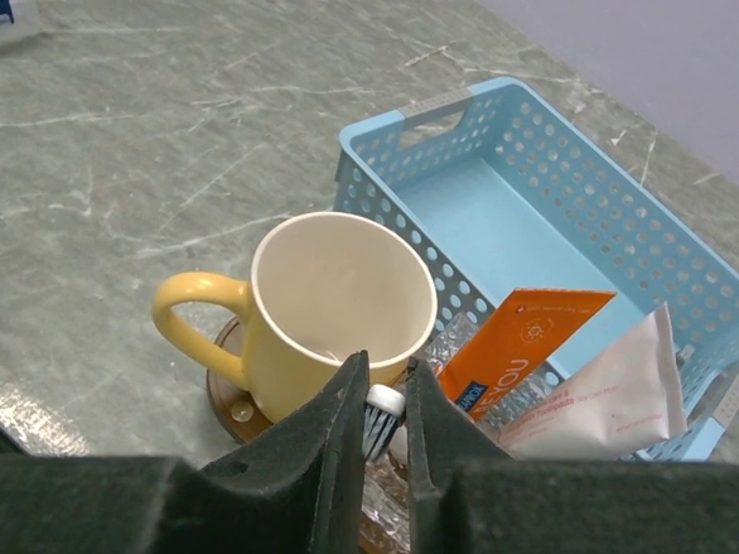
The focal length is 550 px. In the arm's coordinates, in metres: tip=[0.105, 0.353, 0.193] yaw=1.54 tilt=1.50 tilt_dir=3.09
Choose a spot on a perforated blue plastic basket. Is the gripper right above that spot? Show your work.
Perforated blue plastic basket: at (518, 211)
Going straight down, the gripper lands at: (302, 531)
Gap right in the picture ≈ 0.164 m
Gap up in the picture ≈ 0.290 m
Picture right, in the arm's axes = (cos(yaw), sin(yaw)) = (cos(1.54), sin(1.54)) = (0.031, 1.000)
Picture up, in the arm's axes = (-sin(yaw), cos(yaw)) = (-1.000, 0.031)
Move = gap right × picture right + gap up × picture up = 0.164 × (0.031, 1.000) + 0.290 × (-1.000, 0.031) = (-0.285, 0.173) m
Goal = tip + move = (0.105, 0.353) + (-0.285, 0.173) = (-0.180, 0.526) m
Length of the move = √((-0.285)² + 0.173²) = 0.333 m
Lined up (within 0.02 m)? 0.333 ≥ 0.02, so no
